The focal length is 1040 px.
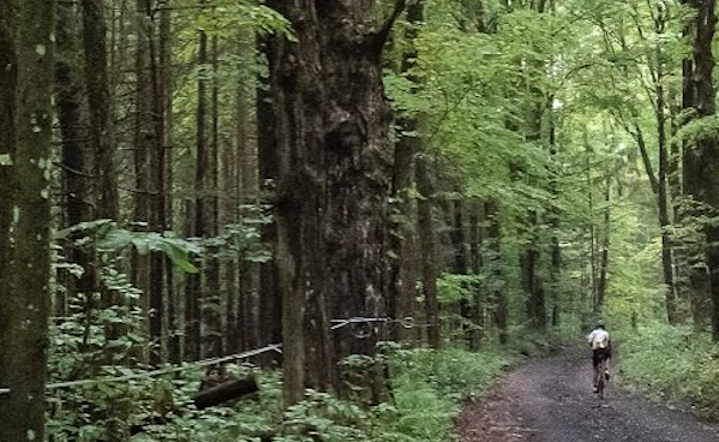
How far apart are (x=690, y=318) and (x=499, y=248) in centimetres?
899

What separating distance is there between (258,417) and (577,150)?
40521 millimetres

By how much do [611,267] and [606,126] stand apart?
1049cm

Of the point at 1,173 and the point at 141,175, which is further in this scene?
the point at 141,175

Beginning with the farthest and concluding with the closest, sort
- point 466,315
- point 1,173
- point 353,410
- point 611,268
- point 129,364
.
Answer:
1. point 611,268
2. point 466,315
3. point 129,364
4. point 353,410
5. point 1,173

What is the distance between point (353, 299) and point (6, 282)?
16.1 ft

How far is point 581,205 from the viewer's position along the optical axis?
4058 cm

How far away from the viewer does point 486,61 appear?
70.7 ft

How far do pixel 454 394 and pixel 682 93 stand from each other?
51.7 ft

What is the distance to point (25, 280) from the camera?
5.39 meters

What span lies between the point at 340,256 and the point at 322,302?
1818mm

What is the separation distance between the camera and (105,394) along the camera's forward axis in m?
6.98

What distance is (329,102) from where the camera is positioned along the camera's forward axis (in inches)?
380

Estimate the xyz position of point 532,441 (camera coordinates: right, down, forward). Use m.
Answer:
(2.63, 3.38, 16.28)

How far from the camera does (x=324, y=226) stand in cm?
850

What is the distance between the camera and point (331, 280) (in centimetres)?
988

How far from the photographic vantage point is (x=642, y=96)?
126 ft

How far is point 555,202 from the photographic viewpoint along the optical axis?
32.0 meters

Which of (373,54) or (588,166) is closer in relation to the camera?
(373,54)

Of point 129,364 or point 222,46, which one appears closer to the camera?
point 129,364

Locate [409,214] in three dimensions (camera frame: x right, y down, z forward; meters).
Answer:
(1.20, -0.16, 25.27)

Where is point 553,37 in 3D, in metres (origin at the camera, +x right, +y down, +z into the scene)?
(4.80, -4.55, 26.11)

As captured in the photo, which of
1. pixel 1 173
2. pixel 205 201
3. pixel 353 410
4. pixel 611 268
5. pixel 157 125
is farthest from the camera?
pixel 611 268
